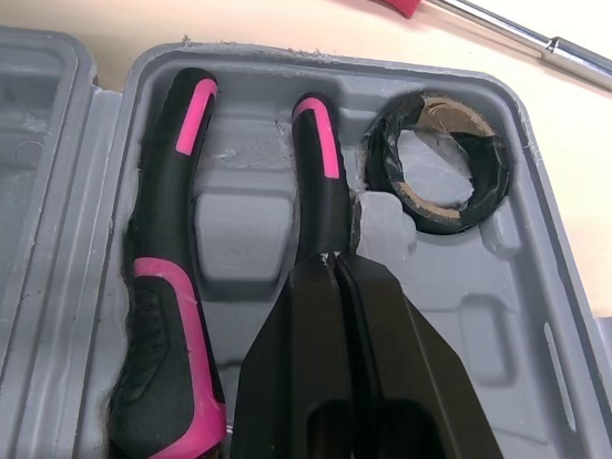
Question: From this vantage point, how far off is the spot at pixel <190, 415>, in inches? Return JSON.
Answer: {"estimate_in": 3.5}

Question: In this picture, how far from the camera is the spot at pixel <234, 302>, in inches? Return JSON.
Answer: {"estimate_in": 4.6}

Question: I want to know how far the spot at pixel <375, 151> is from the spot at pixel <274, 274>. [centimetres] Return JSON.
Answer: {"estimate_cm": 4.8}

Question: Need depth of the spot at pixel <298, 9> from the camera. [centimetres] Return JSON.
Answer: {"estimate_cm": 17.6}

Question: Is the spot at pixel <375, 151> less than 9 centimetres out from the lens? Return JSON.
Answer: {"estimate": false}

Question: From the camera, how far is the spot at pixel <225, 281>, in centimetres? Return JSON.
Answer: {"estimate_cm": 11.5}

